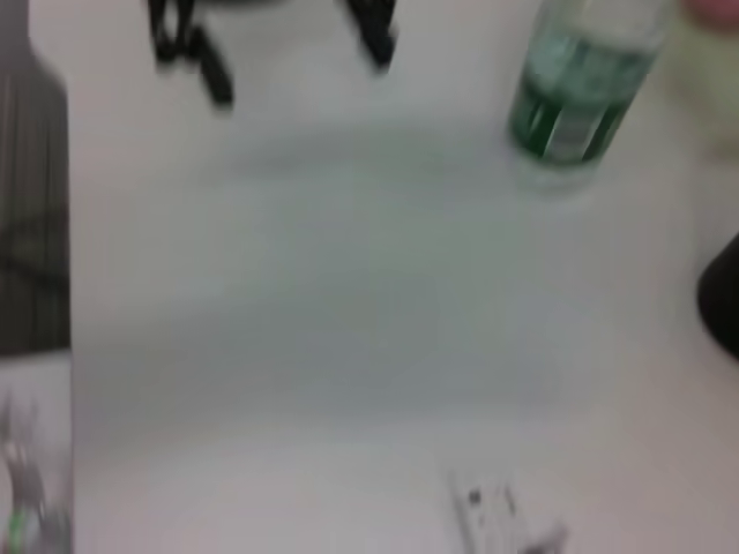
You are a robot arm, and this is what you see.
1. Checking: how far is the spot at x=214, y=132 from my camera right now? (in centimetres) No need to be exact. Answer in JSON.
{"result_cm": 43}
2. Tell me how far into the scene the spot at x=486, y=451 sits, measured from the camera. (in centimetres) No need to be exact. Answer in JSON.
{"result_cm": 34}
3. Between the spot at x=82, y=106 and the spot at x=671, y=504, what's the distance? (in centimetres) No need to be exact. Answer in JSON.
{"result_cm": 40}
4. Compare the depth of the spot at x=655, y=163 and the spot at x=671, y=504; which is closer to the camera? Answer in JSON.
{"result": "spot at x=671, y=504"}
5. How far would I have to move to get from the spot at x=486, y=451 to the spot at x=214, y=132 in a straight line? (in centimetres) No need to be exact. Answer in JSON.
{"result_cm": 25}
